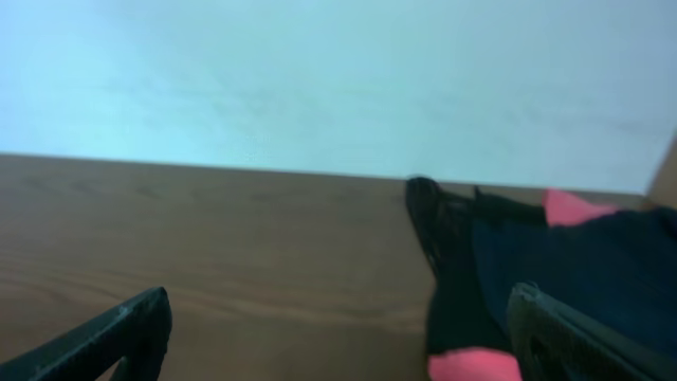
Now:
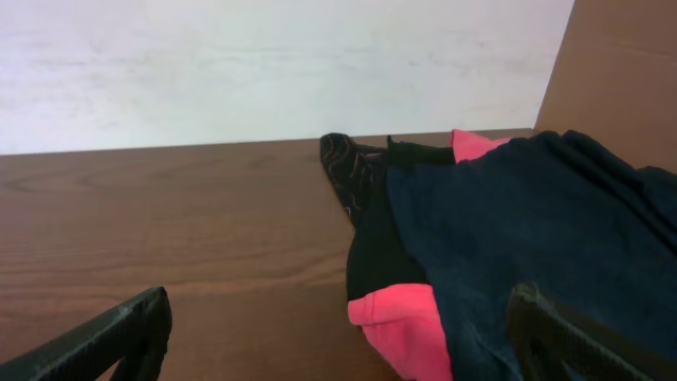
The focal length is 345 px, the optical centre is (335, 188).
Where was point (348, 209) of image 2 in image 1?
[430, 257]
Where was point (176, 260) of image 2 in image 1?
[268, 280]
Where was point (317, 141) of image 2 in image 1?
[403, 182]
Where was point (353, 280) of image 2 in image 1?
[433, 334]
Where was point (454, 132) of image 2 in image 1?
[548, 192]
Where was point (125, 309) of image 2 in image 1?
on the gripper
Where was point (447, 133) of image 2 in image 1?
[540, 191]
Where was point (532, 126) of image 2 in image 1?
[643, 192]
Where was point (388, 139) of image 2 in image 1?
[476, 189]
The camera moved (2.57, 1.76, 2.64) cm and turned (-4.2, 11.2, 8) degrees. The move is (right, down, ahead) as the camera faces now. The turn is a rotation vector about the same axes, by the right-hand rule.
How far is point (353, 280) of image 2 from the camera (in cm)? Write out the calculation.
Same point in image 1: (433, 334)
Lens distortion: small
Without the rotation = (433, 334) rotated by (4.2, -11.2, -8) degrees = (378, 291)
Disparity in x = 378 − 353 = 25 px
Pixels from centre = 378 − 335 = 43 px
Depth = (focal length × move right − pixels from centre × move ahead) / disparity = (345 × 2.57 − 43 × 2.64) / 25 = (886.65 − 113.52) / 25 = 773.13 / 25 = 30.9 cm
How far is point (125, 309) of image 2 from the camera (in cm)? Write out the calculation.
Same point in image 1: it moves with the camera, so can't triangulate
Depth by eye ≈ 7.9 cm
